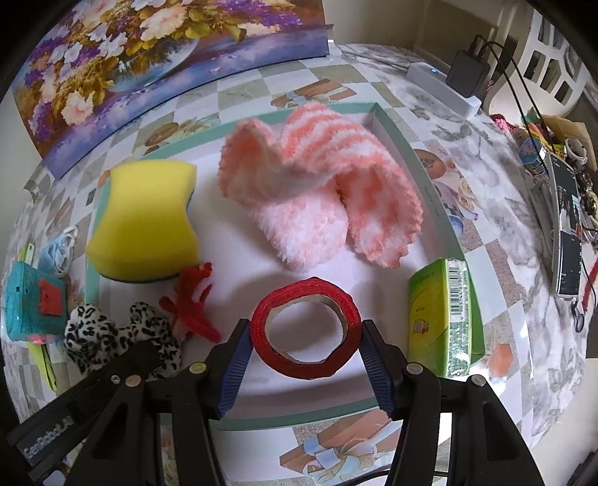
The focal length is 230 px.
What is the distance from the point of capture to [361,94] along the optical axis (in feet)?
0.72

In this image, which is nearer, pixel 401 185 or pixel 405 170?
pixel 401 185

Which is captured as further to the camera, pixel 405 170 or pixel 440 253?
pixel 405 170

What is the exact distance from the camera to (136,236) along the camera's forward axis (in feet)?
0.36

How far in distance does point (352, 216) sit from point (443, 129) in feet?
0.64

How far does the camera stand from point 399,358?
82mm

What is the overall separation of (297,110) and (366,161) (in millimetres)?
70

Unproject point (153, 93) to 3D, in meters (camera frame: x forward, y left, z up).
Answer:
(0.230, 0.238, 0.269)

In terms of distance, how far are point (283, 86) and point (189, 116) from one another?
127 mm

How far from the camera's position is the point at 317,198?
0.12 meters

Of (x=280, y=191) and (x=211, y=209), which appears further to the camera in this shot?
(x=211, y=209)

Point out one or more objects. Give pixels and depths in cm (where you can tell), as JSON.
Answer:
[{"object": "red tape roll", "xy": [307, 325], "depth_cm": 14.5}, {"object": "green carton", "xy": [445, 314], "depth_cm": 9.7}, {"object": "yellow sponge", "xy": [146, 221], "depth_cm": 11.6}, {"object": "leopard-spotted plush", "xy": [112, 329], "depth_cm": 10.5}, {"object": "teal toy", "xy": [34, 307]}, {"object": "pink striped fluffy cloth", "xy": [318, 194]}]

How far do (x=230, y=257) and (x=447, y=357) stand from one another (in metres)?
0.15

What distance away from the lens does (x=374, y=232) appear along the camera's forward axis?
0.453 ft

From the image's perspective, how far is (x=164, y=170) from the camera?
0.449ft

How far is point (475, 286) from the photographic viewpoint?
0.15m

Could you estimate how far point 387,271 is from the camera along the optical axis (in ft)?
0.50

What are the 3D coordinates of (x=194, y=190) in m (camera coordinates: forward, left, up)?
(0.182, 0.097, 0.065)
